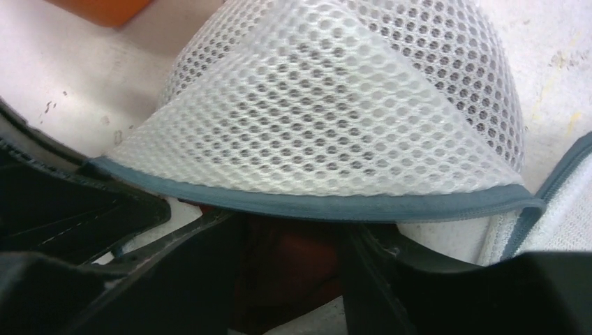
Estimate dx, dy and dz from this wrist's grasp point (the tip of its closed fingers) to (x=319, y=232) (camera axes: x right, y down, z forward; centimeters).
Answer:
(1.6, 1.4, 0.3)

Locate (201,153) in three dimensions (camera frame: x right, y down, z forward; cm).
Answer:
(-2.9, -0.4, 9.5)

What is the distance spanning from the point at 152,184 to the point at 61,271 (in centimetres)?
6.5

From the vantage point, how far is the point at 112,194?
15.0 cm

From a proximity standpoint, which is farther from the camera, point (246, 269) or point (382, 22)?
point (246, 269)

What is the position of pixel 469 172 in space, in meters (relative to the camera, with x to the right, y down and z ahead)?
(0.052, 0.001, 0.089)

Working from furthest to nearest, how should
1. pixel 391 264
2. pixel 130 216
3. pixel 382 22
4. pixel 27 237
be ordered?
pixel 130 216
pixel 27 237
pixel 382 22
pixel 391 264

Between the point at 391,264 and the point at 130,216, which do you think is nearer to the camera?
the point at 391,264

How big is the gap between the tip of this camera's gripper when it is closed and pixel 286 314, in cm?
7.0

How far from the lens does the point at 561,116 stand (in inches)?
6.61

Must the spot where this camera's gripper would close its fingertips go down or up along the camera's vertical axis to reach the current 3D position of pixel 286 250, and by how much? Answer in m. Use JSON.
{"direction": "down", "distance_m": 0.025}

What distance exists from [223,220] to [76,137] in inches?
6.42

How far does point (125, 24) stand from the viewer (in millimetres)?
214

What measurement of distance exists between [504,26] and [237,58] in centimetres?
17.2

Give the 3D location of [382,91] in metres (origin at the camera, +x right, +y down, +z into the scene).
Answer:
(0.025, -0.022, 0.086)

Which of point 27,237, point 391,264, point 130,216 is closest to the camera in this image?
point 391,264

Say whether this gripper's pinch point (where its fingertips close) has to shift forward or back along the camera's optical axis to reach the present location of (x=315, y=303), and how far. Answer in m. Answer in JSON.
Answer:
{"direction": "forward", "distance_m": 0.021}

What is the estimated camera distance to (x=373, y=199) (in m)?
0.086

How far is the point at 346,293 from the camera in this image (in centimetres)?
12.6

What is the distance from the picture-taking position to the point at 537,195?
0.543 feet

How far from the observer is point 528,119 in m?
0.171

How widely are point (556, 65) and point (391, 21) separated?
0.145 metres

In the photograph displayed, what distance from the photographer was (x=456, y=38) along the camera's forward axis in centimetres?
9.7

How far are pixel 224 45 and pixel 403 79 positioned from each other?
0.063m

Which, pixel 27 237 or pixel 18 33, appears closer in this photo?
pixel 27 237

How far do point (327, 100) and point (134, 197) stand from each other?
125mm

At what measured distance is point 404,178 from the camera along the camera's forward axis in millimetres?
85
